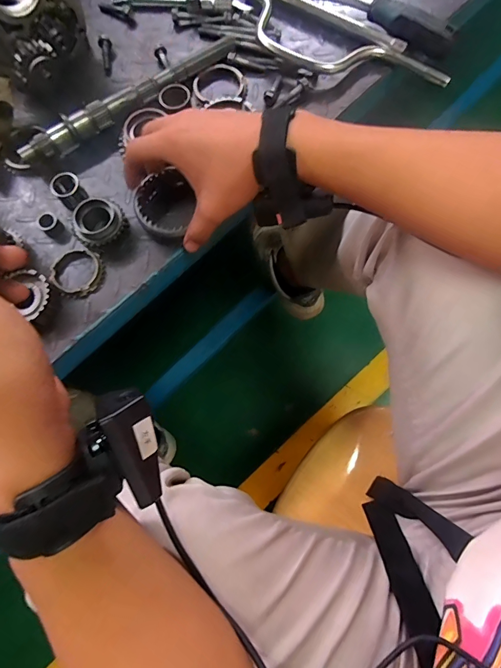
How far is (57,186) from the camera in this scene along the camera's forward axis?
40.8cm

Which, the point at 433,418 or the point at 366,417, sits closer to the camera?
the point at 433,418

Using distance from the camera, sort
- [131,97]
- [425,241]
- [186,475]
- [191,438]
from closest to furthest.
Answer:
1. [425,241]
2. [186,475]
3. [131,97]
4. [191,438]

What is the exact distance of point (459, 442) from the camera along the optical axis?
1.264ft

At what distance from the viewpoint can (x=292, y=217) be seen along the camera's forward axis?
0.300 m

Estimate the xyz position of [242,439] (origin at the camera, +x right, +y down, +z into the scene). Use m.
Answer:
(-0.021, 0.283, 1.008)

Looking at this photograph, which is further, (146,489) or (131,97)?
(131,97)

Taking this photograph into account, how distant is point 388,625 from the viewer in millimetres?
337

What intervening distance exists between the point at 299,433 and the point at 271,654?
0.709 metres

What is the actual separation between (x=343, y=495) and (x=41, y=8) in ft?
2.329

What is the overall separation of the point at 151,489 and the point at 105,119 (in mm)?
403

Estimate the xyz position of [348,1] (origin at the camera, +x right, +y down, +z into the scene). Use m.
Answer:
(0.119, -0.406, 0.460)

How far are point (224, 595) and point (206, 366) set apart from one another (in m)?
0.791

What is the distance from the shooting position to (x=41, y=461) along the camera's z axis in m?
0.180

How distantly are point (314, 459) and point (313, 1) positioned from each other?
623 mm

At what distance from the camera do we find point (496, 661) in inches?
11.25

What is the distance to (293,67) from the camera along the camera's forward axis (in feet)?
1.478

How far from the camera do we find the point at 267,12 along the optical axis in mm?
451

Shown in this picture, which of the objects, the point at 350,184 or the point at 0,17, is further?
the point at 0,17

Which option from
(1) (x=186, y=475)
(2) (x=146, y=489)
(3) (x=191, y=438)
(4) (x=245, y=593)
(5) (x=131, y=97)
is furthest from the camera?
(3) (x=191, y=438)

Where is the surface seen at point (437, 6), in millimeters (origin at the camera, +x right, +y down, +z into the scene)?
(240, -420, 483)

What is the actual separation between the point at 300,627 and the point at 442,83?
0.576 m

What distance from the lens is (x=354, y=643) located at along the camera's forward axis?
317 mm
